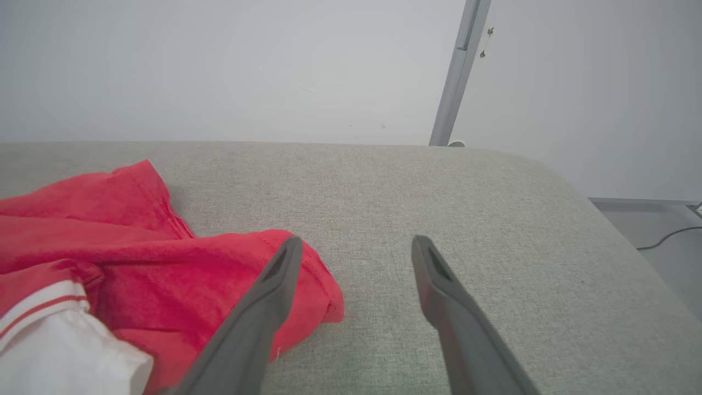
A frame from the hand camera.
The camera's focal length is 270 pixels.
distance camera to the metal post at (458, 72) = 53.9 centimeters.
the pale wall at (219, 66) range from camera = 45.5 centimeters.
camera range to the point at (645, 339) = 18.8 centimeters.
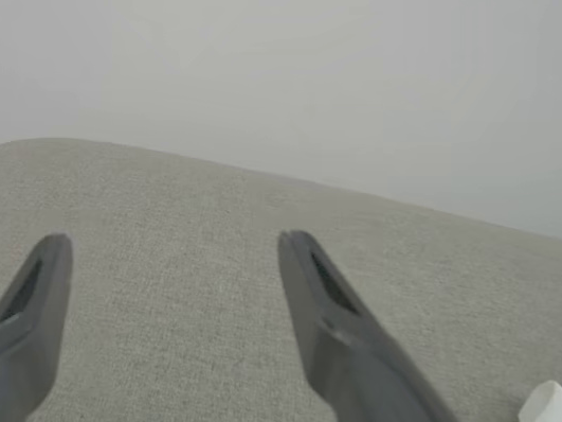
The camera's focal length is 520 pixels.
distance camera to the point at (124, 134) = 62.0 centimeters.
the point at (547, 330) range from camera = 34.2 centimeters.
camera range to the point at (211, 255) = 34.4 centimeters.
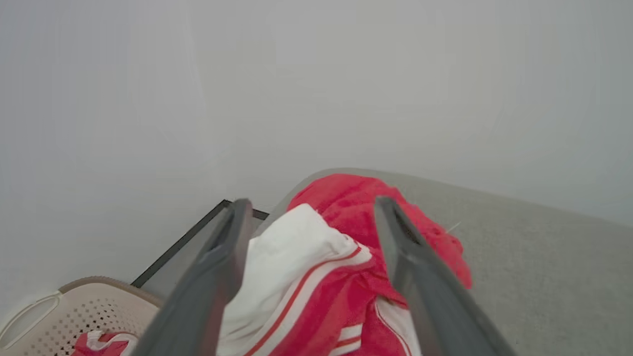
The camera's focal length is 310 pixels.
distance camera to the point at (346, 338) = 21.1 centimeters.
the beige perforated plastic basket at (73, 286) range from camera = 50.0 centimeters.
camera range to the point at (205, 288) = 7.0 centimeters.
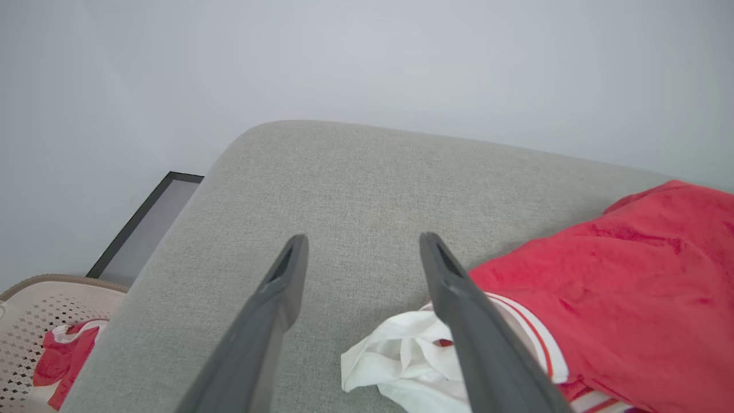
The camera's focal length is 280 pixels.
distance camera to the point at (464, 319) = 6.8 centimeters.
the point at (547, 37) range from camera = 41.7 centimeters.
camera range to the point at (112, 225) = 61.2 centimeters.
